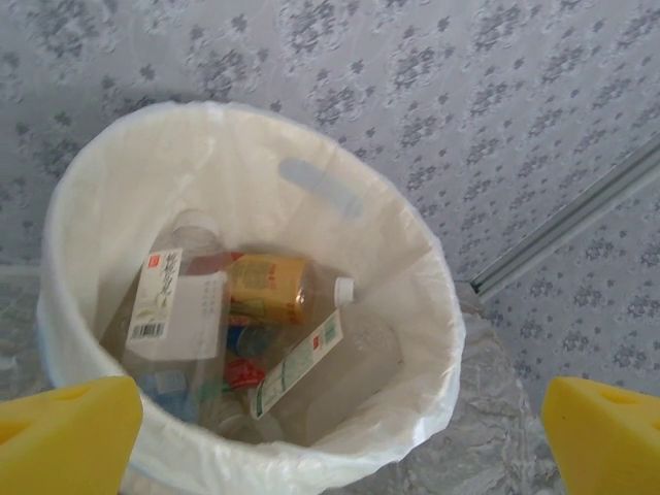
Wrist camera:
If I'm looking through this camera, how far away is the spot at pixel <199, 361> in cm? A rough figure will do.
33 cm
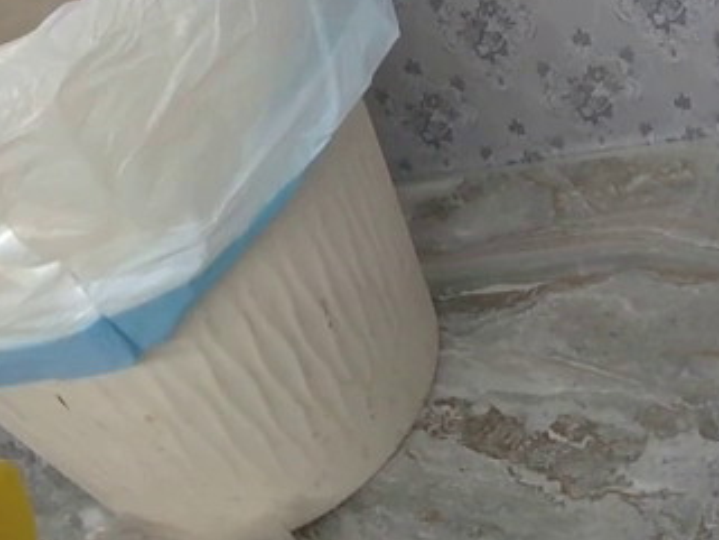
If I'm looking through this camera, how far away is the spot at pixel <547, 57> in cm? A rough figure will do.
56 cm
